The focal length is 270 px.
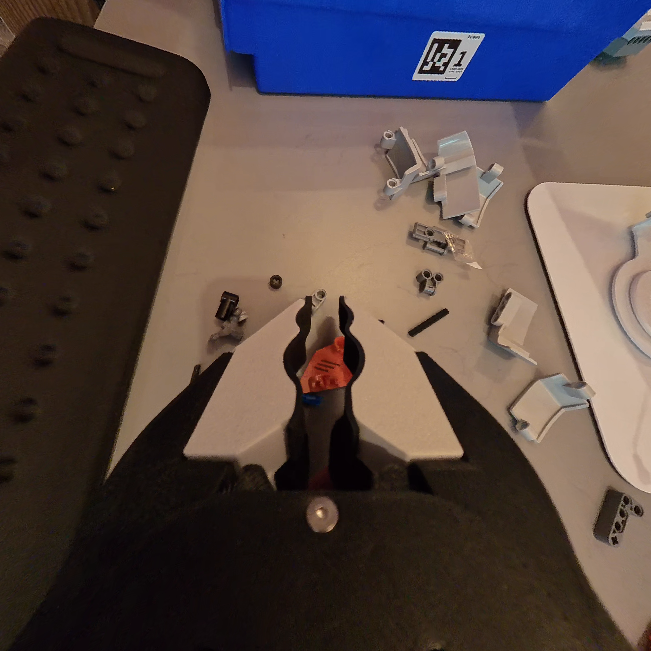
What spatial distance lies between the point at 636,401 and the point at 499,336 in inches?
4.33

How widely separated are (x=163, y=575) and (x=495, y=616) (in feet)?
0.162

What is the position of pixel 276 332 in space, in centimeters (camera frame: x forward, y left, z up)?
(10.3, 1.8, -0.3)

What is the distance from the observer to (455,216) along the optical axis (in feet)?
0.656

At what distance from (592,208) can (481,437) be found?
267mm

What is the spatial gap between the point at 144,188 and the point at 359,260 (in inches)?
4.97

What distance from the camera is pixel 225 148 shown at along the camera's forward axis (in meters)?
0.181

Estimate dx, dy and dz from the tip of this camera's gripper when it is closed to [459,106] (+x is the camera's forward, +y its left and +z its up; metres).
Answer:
(0.079, -0.113, 0.170)

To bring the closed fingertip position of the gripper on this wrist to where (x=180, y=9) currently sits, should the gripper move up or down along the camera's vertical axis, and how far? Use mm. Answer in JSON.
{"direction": "up", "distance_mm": 221}

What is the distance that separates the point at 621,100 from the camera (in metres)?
0.274

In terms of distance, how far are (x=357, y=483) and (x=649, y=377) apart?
217mm

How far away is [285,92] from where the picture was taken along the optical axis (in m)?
0.198

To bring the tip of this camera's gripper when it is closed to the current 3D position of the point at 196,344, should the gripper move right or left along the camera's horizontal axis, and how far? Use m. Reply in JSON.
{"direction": "left", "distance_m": 0.070}

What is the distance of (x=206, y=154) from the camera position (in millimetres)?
177

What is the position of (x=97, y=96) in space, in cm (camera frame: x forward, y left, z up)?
(15.1, 12.6, 12.7)

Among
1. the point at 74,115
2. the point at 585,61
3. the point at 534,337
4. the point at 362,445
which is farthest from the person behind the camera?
the point at 585,61

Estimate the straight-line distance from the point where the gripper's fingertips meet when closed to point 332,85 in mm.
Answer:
166

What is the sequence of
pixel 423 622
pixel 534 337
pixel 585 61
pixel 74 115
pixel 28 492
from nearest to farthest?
pixel 423 622, pixel 28 492, pixel 74 115, pixel 534 337, pixel 585 61

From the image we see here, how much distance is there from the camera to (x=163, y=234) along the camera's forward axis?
150 mm

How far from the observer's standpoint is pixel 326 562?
0.143ft

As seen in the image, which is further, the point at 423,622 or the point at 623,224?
the point at 623,224

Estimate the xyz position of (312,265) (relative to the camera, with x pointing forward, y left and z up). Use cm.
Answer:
(17.1, 0.8, 3.7)

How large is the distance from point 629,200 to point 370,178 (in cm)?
23.0

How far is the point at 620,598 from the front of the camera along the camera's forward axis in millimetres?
150

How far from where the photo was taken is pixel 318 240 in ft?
0.577

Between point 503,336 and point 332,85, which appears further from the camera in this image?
point 332,85

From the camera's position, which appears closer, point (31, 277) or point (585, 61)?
point (31, 277)
